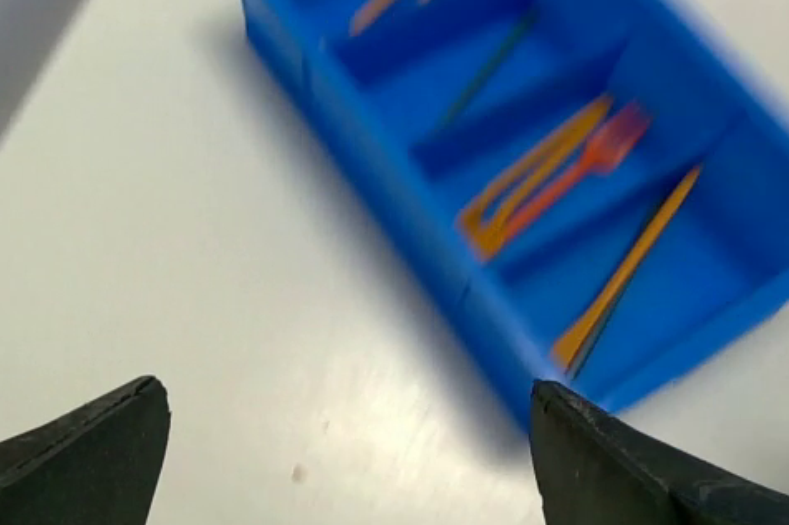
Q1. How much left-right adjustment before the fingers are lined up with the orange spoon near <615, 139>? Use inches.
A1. Something like 6.4 inches right.

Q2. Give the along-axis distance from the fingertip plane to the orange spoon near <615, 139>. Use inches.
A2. About 10.9 inches along the axis.

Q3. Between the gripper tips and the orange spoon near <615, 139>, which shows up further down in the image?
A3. The gripper tips are further down in the image.

